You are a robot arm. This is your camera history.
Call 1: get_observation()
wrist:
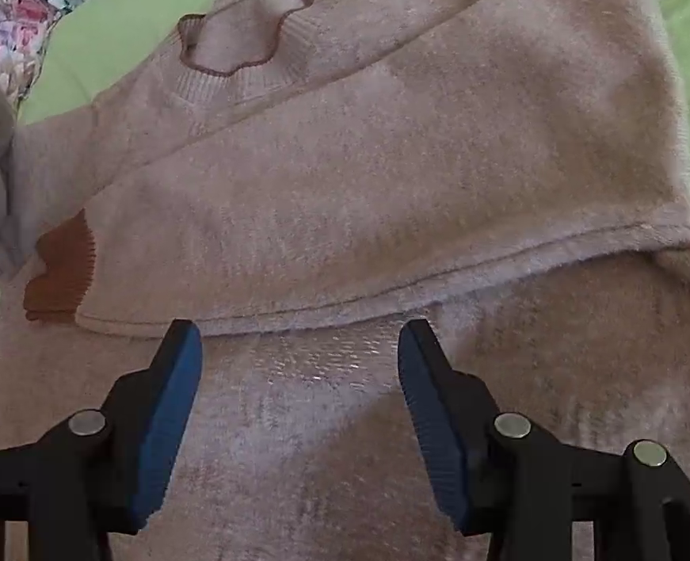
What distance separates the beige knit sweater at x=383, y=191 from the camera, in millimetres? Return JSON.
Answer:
{"value_mm": 210}
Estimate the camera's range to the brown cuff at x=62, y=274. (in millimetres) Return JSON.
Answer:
{"value_mm": 304}
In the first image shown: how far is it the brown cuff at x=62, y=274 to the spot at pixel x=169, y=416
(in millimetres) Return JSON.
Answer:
{"value_mm": 272}
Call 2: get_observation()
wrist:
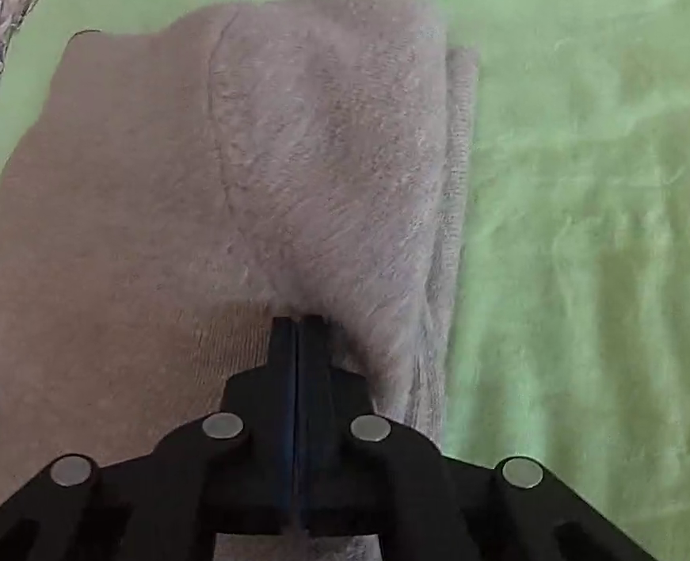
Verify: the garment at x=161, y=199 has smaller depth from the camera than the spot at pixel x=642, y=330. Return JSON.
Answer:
{"value": false}
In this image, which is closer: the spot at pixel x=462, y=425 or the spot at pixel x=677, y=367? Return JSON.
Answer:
{"value": "spot at pixel x=677, y=367"}
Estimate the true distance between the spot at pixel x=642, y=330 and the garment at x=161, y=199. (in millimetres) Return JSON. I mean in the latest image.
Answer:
{"value_mm": 149}
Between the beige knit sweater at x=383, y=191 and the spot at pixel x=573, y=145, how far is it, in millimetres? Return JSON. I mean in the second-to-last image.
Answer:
{"value_mm": 84}
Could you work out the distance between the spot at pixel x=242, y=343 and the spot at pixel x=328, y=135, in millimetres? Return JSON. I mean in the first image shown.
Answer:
{"value_mm": 109}
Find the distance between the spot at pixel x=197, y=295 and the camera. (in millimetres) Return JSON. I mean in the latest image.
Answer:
{"value_mm": 135}
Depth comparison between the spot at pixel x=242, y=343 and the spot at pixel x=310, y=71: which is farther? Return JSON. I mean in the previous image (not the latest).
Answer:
{"value": "spot at pixel x=310, y=71"}
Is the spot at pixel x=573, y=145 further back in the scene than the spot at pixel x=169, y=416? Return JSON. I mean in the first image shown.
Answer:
{"value": true}
